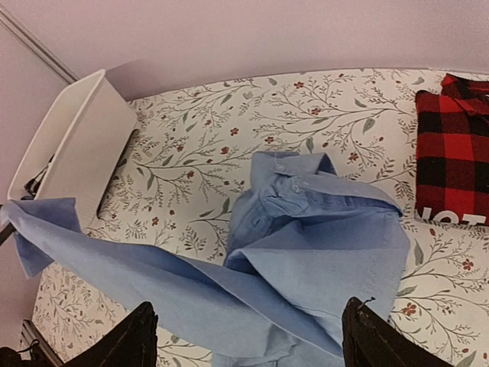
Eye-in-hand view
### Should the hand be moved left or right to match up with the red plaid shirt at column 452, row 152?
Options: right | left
right

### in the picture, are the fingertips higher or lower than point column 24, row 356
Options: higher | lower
higher

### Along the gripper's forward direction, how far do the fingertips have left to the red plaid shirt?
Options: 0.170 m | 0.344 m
0.170 m

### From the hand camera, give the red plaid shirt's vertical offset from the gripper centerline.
up by 0.016 m

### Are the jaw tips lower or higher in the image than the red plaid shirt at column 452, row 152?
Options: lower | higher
lower

